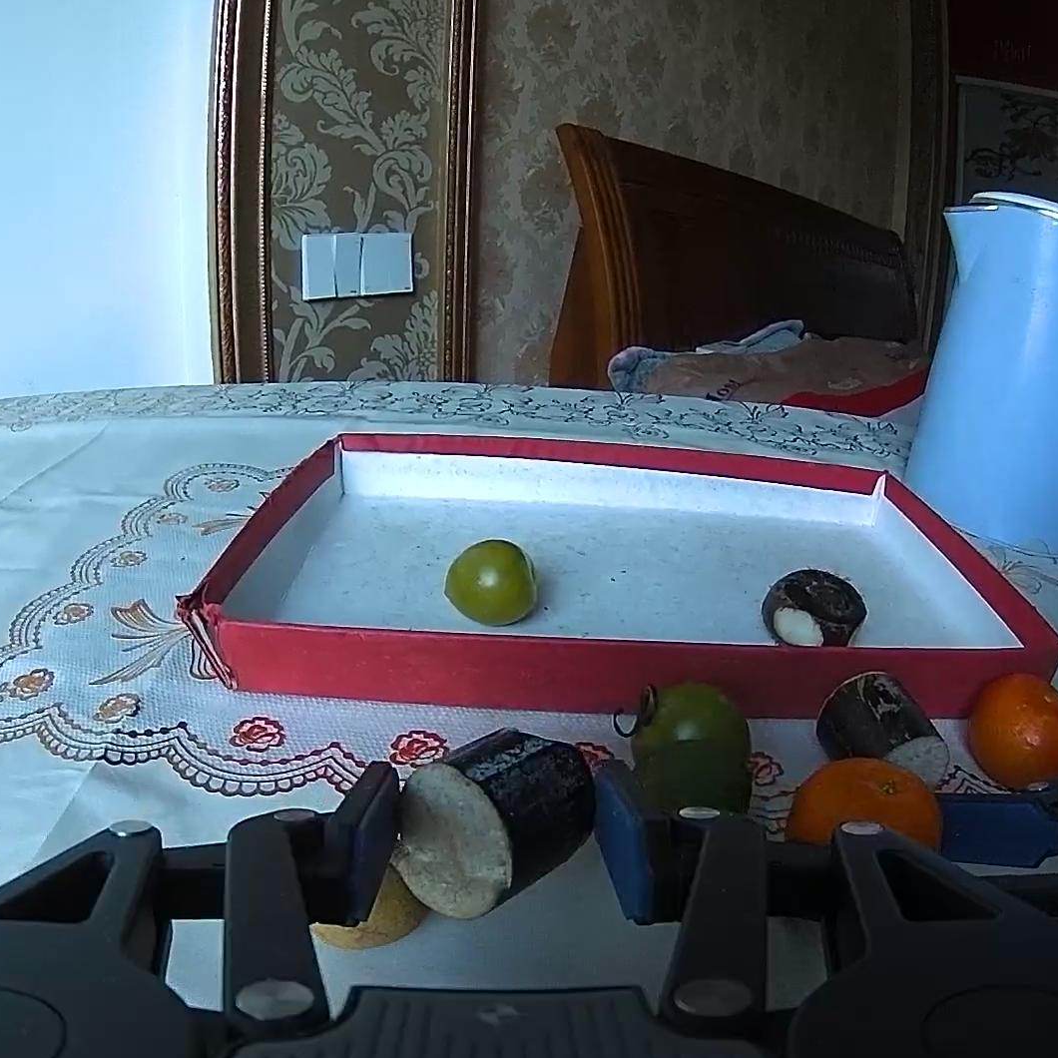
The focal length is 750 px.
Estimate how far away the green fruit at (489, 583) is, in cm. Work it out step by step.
Actual size: about 3.4 cm
Endpoints: (444, 583), (536, 583)
Size in pixels = 536 - 444 = 92 px
Distance from the camera = focal length * actual size / size in pixels = 750 * 3.4 / 92 = 27.7 cm
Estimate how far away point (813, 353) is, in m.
1.422
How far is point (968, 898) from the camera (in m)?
0.070
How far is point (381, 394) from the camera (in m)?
0.622
